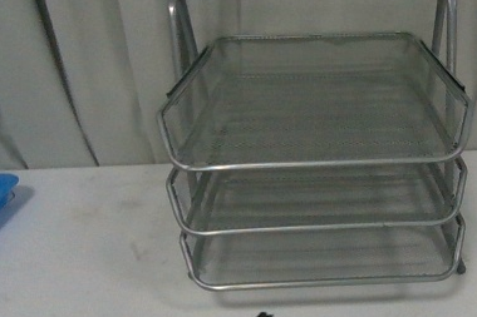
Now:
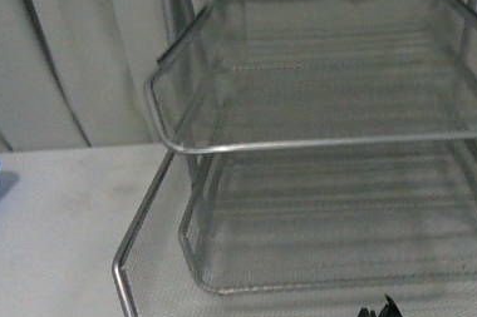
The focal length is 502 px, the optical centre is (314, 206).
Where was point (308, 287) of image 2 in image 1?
[289, 288]
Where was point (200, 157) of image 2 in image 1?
[199, 174]
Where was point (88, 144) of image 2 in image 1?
[97, 164]
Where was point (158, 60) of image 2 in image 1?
[168, 94]
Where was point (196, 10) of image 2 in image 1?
[199, 50]
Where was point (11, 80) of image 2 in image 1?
[32, 105]
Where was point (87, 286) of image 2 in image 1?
[97, 285]
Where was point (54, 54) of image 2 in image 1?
[72, 83]
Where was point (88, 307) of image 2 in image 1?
[98, 302]
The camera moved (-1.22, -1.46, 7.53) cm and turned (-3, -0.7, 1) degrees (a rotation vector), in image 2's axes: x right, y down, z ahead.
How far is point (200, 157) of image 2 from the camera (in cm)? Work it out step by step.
Same point in image 1: (199, 174)
Lens distortion: small
Without the rotation = (199, 174) rotated by (3, 0.7, -1) degrees = (204, 150)
Shift in y = 150 - 157 = -7 px, too small to triangulate
Depth by eye ≈ 48.3 cm
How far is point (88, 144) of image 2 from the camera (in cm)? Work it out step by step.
Same point in image 1: (97, 164)
Lens distortion: small
Without the rotation = (97, 164) rotated by (3, 0.7, -1) degrees = (102, 141)
Shift in x = 102 - 88 = 14 px
Pixels from centre = 102 - 314 = -212 px
Depth = (focal length × move right - pixels from centre × move ahead) / shift = (502 × (-1.22) - (-212) × 7.53) / 14 = (-612.44 - (-1596.36)) / 14 = 983.92 / 14 = 70.3 cm
